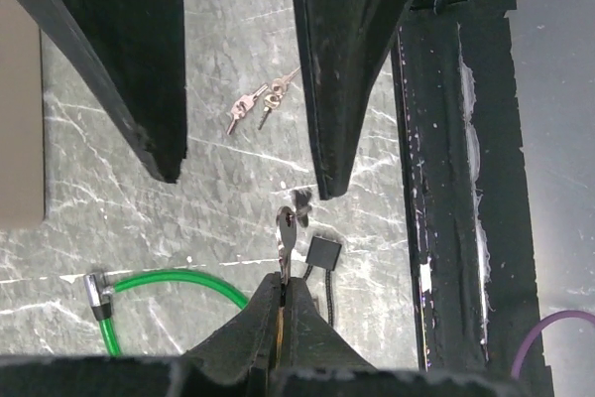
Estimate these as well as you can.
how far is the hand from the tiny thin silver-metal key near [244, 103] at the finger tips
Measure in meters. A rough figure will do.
0.39 m.
